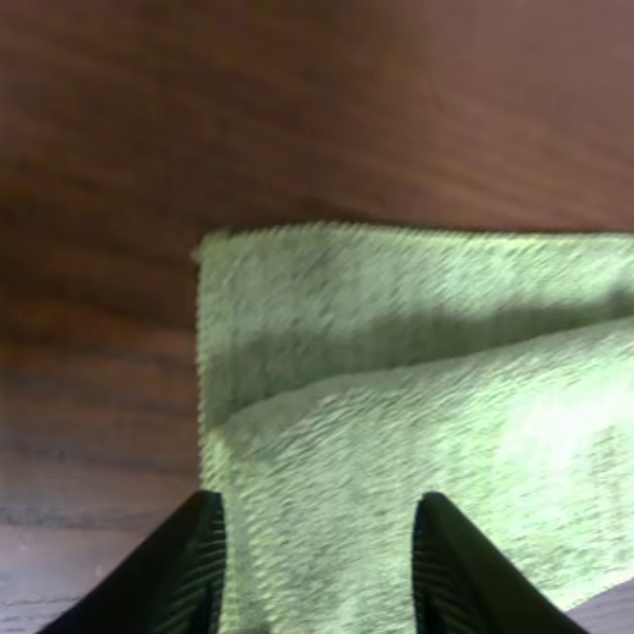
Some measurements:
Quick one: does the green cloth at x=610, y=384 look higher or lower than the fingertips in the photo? Higher
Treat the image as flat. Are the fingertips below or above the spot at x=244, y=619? Above
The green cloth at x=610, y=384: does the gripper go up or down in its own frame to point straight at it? Down
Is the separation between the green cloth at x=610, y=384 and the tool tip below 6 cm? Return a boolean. False
